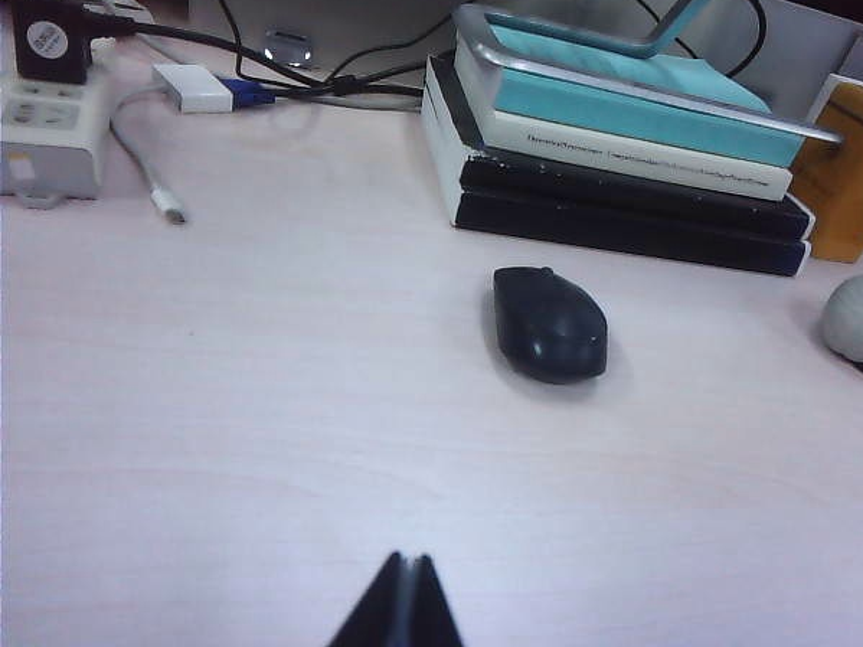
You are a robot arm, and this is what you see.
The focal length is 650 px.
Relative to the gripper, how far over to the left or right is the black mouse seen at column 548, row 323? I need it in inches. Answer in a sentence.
In the left-right direction, the black mouse seen at column 548, row 323 is displaced from the claw by 2 in right.

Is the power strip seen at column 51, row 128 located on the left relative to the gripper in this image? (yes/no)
Yes.

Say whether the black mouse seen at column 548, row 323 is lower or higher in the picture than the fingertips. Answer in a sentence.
The black mouse seen at column 548, row 323 is higher in the picture.

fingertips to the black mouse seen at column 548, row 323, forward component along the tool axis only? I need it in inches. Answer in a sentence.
The approach-axis offset between the TCP and the black mouse seen at column 548, row 323 is 9 in.

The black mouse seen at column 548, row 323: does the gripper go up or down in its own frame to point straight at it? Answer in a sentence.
In the gripper's own frame, the vertical direction toward the black mouse seen at column 548, row 323 is down.

